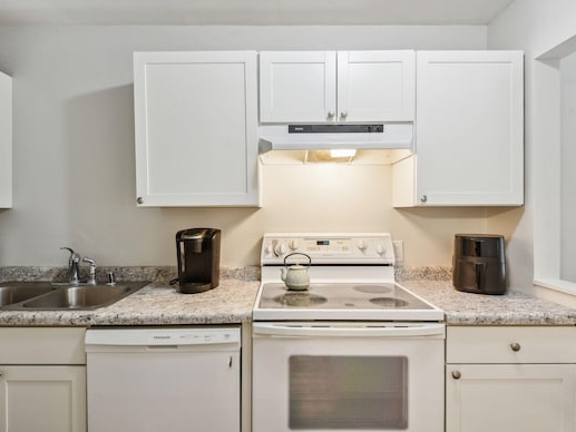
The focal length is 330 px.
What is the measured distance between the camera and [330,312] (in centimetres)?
139

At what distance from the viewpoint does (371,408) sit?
1.39 meters

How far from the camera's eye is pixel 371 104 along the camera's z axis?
5.47 feet

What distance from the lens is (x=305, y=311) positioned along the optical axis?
1.39 m

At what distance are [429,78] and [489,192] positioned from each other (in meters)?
0.65

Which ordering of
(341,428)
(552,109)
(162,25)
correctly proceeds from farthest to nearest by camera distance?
(162,25), (552,109), (341,428)

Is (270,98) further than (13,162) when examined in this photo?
No

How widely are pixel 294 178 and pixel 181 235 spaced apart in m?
0.75

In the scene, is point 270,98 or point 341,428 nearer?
point 341,428

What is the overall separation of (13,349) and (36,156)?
44.9 inches

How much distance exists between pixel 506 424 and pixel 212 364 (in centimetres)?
123

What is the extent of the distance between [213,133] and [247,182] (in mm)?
304

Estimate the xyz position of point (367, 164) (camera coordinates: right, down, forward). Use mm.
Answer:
(477, -315, 2019)

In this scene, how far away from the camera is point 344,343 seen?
1382mm

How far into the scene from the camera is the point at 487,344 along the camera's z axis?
1.39 m

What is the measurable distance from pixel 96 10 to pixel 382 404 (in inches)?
95.1

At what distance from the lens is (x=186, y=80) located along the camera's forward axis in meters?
1.66

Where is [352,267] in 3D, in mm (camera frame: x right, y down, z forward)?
(369, 296, 1923)

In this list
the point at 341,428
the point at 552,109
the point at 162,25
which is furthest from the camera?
the point at 162,25

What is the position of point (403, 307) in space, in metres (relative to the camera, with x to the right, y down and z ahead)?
(0.49, 0.39, 1.44)

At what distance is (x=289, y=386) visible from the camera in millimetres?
1383

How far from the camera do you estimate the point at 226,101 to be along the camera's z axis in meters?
1.67
